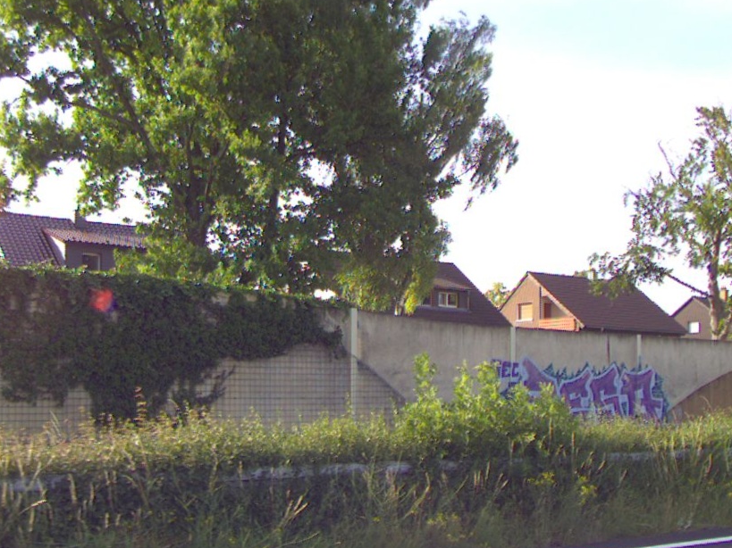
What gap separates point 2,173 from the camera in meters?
27.5

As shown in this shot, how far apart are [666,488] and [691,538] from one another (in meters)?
2.02

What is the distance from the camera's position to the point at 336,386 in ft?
76.6

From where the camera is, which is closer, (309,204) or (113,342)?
(113,342)

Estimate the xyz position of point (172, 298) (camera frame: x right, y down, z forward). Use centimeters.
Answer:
(-456, 53, 2042)

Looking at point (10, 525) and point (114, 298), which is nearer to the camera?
point (10, 525)

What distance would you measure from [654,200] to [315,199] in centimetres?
2682

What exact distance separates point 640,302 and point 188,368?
181ft

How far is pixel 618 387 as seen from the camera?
100 ft

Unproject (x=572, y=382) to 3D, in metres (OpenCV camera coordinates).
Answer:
(6.51, 3.38, 29.21)

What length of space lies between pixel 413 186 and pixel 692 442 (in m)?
16.3

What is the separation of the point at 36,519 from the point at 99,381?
1346 cm

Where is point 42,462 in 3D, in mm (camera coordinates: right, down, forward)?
(-2473, 1375, 6372)

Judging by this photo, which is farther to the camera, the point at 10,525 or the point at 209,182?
the point at 209,182

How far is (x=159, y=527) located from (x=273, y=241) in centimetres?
1815

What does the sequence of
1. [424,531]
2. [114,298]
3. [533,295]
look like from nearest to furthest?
[424,531] < [114,298] < [533,295]

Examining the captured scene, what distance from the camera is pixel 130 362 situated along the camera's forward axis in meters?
19.4

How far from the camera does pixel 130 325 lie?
19483 mm

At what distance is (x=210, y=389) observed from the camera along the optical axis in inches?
820

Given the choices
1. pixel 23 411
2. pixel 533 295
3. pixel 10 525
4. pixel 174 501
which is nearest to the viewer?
pixel 10 525

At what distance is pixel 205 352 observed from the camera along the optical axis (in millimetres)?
20761

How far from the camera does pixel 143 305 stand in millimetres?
19948

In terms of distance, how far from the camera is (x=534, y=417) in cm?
968
